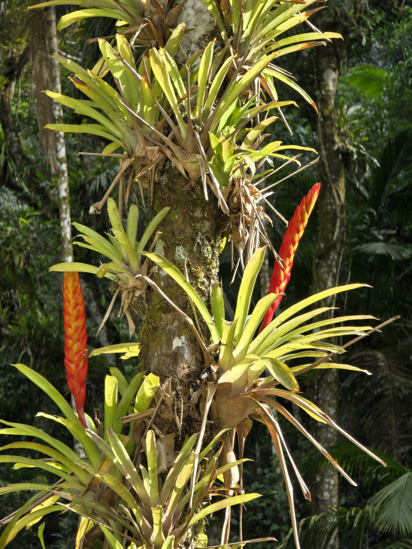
Compute the depth of the green leaf at [292, 311] in camera coordinates. [m]
Answer:
1.85m
